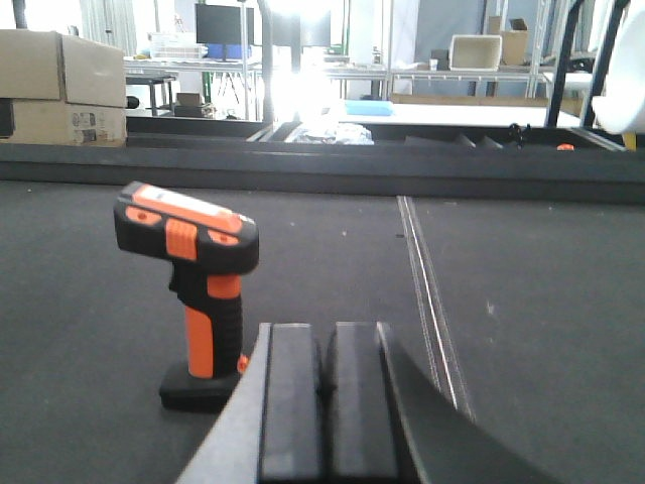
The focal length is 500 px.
(1) Checking: how far is the surface at <40, 75> from my camera right now?
Solution: Depth: 994 millimetres.
(2) Checking: how far is the surface at <45, 374> from my camera right now?
Solution: The surface at <45, 374> sits about 463 millimetres away.
(3) From where the camera stands, is the surface at <194, 332> or the surface at <86, 354> closer?
Solution: That would be the surface at <194, 332>.
(4) Let me know the depth of the surface at <360, 391>.
Solution: I'd say 96 millimetres.
(5) Which is further off, the surface at <403, 198> or the surface at <553, 253>?
Solution: The surface at <403, 198>, by depth.
(6) Quick check: how far is the surface at <40, 75> from the surface at <86, 354>?
Solution: That's roughly 730 millimetres.
